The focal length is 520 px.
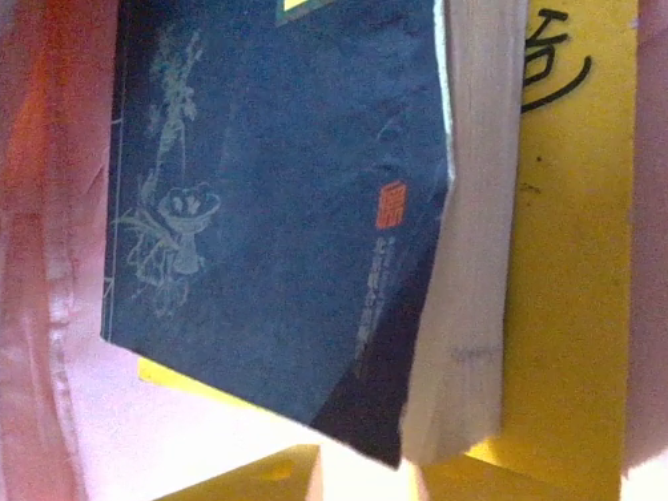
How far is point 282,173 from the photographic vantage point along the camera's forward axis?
10.1cm

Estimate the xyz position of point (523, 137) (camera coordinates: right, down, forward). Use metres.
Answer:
(0.037, -0.022, 0.100)

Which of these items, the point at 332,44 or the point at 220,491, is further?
the point at 332,44

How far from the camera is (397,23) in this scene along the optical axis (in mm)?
91

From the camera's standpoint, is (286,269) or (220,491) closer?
(220,491)

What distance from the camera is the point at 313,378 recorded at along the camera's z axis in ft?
0.310

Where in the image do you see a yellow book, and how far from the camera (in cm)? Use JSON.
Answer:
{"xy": [582, 221], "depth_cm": 9.2}

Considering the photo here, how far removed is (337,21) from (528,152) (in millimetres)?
44

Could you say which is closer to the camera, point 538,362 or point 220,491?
point 220,491

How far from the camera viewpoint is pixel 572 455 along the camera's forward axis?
90 mm

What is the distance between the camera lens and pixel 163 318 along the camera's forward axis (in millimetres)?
126

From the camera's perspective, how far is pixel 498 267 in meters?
0.096

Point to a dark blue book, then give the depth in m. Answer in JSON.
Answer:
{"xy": [276, 196], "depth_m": 0.102}

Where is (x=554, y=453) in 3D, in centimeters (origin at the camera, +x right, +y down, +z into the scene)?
(4.1, 3.8, 9.2)

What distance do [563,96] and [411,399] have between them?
0.062 meters

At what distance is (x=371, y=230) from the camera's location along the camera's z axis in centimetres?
9.2

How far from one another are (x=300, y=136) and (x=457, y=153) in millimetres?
31

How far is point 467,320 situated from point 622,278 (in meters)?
0.028

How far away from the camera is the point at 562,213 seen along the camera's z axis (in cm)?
9.5
